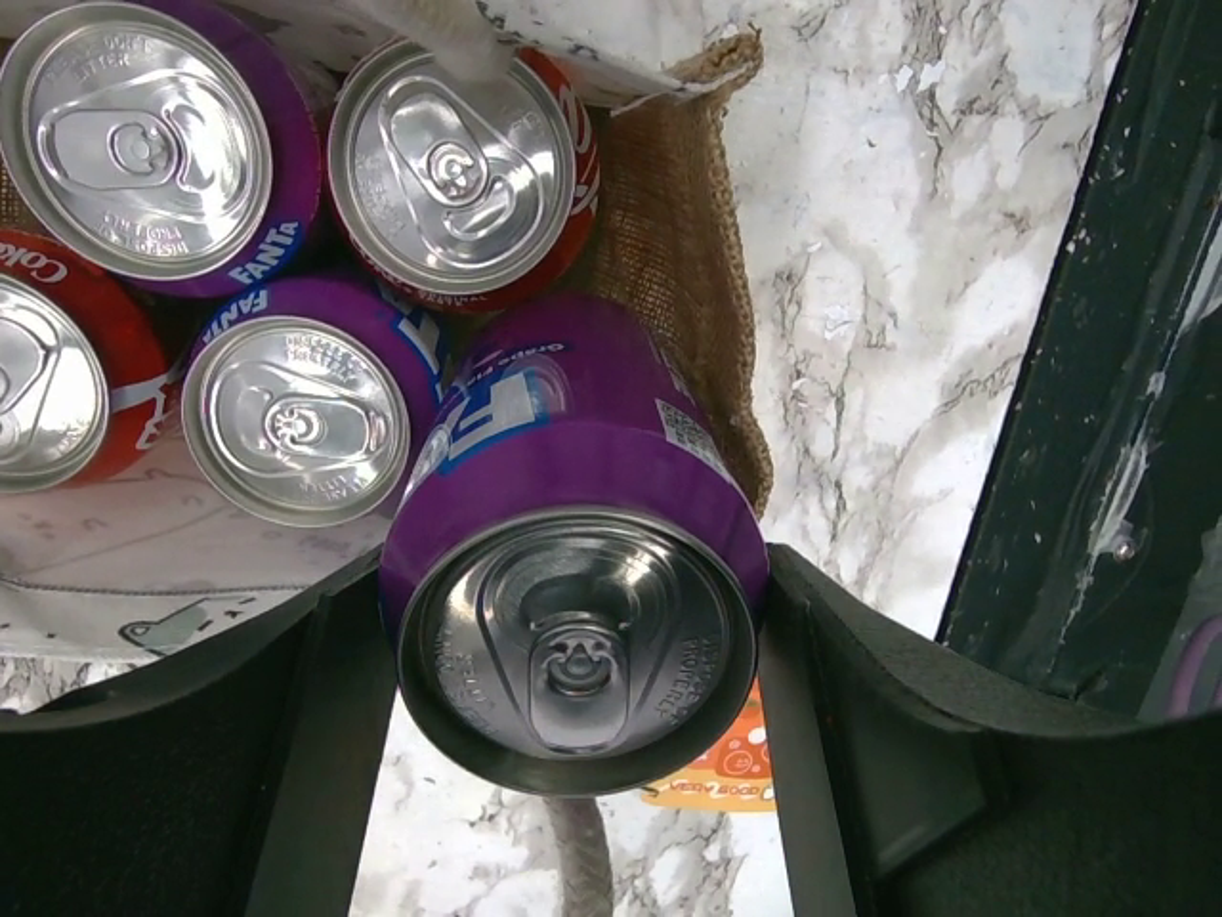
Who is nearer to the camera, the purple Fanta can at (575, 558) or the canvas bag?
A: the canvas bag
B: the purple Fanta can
B
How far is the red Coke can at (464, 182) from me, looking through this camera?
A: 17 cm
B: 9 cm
A
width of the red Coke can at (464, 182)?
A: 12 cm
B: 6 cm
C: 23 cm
B
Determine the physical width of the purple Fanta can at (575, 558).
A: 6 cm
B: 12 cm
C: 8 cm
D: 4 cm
A
